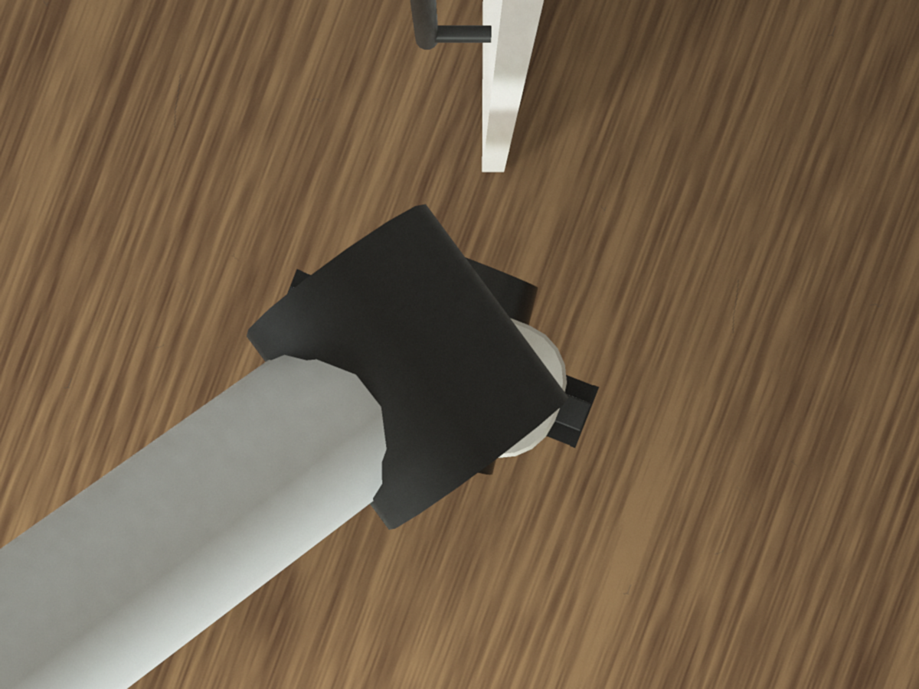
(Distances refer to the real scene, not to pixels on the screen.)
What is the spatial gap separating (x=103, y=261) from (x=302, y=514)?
0.61 metres

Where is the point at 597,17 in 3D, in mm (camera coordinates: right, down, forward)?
(89, -212, 1007)

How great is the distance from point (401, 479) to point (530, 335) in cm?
15.6

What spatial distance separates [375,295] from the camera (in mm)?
437

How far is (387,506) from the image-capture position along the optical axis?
0.45 meters

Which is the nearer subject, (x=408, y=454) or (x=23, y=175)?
(x=408, y=454)

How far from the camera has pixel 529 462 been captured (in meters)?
1.00

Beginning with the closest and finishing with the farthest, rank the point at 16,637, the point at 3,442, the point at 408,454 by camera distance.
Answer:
the point at 16,637
the point at 408,454
the point at 3,442

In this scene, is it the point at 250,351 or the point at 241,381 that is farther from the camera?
the point at 250,351

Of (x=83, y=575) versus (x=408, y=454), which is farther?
(x=408, y=454)

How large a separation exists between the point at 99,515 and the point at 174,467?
2.4cm

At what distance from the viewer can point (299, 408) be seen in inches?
17.06

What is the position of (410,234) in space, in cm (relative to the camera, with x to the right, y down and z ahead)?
(-1.4, -3.2, 44.7)

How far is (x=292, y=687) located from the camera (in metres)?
1.00

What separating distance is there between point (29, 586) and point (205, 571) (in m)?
0.05

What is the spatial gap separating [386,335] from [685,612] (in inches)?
24.22

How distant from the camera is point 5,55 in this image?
1.01 meters

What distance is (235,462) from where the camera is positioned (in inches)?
16.72

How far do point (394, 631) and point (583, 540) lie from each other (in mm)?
135

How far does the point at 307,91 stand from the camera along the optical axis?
3.302ft

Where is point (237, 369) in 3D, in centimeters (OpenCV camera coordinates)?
(-14.3, 1.6, 100.4)

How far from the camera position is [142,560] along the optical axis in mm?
413

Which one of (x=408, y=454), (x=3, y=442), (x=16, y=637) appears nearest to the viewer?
(x=16, y=637)
